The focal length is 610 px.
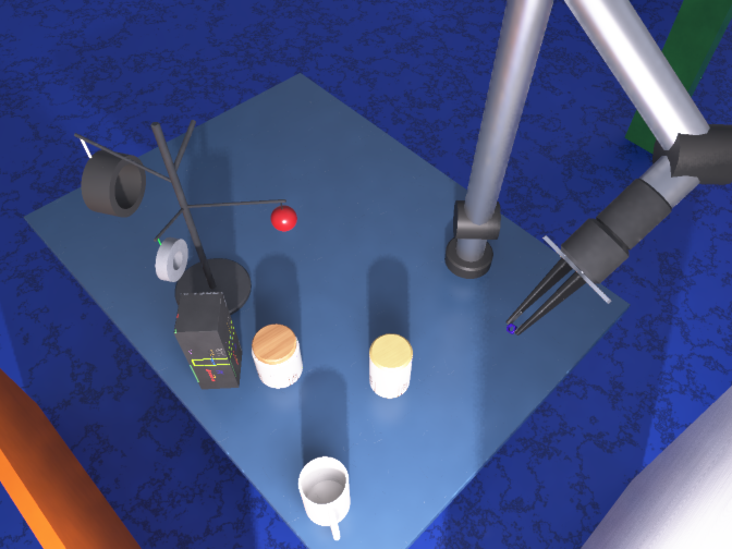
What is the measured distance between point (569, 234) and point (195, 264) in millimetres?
1375

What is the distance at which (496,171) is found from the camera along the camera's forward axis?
102.2 centimetres

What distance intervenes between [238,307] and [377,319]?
0.273 m

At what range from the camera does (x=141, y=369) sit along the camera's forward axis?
1.832m

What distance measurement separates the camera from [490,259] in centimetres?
125.3

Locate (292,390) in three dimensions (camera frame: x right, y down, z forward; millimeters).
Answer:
(-132, 210, 1119)

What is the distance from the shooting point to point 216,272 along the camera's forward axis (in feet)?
4.138

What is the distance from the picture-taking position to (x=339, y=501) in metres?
0.906

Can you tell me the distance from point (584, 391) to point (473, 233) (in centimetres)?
86.2

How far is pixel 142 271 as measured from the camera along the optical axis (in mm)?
1281

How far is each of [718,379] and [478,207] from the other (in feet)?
3.881

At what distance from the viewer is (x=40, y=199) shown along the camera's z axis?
2.236 metres

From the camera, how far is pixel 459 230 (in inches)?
45.66

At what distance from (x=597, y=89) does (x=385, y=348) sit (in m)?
2.086

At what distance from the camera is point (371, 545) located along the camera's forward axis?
0.960 metres

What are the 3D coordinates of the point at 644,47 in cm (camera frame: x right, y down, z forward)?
(32.8, -26.8, 70.1)

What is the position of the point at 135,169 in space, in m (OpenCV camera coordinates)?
(-0.389, -0.178, 1.066)
